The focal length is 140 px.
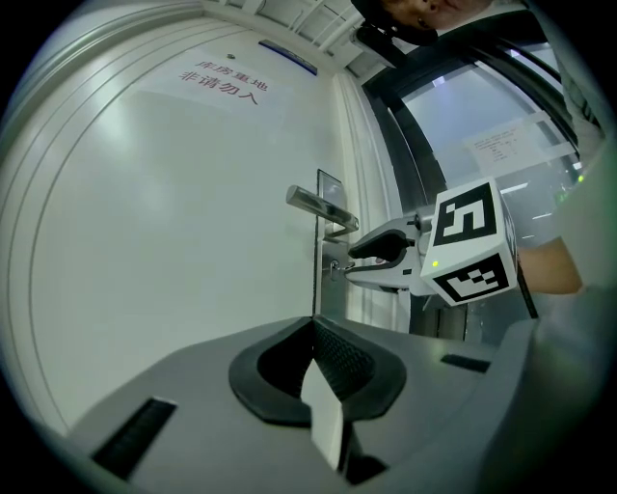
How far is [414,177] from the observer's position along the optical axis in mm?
490

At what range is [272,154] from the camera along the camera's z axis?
0.223m

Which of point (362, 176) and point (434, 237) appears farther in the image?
point (362, 176)

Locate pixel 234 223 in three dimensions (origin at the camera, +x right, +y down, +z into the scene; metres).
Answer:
(-0.096, -0.029, 0.172)

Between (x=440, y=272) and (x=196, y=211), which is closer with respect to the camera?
(x=440, y=272)

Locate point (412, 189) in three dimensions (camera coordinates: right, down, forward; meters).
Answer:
(0.398, -0.221, 0.481)

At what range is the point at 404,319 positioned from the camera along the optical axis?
0.357 m

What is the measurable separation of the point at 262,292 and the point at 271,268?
34 millimetres

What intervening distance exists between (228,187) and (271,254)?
0.356 feet

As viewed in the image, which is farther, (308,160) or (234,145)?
(308,160)

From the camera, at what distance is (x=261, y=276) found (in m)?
0.182

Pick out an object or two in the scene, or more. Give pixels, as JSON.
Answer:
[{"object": "small printed sign", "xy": [222, 81]}]

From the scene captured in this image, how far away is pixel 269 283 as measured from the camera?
186 millimetres

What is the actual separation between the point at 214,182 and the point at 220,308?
0.157 m

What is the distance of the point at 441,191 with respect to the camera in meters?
0.463

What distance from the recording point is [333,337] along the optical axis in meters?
0.079

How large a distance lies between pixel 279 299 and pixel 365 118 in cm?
66.6

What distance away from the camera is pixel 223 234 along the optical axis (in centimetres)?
16.2
